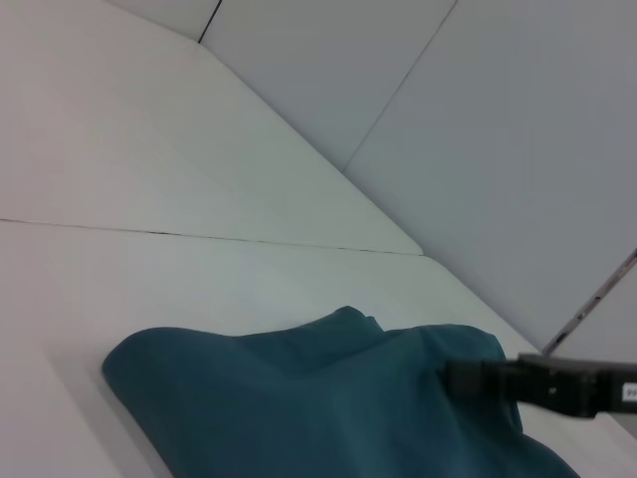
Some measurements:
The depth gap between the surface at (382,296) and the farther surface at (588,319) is 14.1 centimeters.
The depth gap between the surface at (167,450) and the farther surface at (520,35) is 51.9 centimeters.
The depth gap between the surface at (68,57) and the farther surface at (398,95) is 24.8 centimeters.
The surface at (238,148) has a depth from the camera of 71.1 centimeters.
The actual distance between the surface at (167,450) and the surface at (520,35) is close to 70.8 centimeters.
